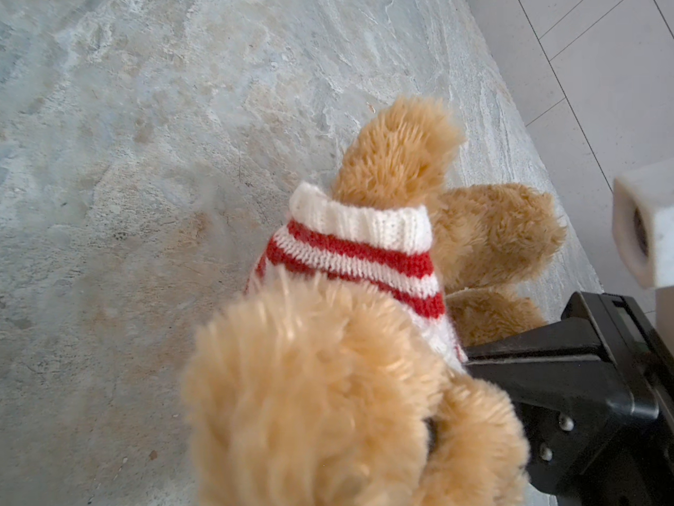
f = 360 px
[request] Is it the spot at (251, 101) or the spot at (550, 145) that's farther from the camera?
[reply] spot at (550, 145)
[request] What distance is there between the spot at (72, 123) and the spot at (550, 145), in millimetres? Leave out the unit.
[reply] 661
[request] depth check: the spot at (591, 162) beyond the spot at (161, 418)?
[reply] Yes
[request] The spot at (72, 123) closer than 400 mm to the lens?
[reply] Yes
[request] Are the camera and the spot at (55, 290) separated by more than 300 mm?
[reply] No
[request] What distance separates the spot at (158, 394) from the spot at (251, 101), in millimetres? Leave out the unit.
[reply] 208
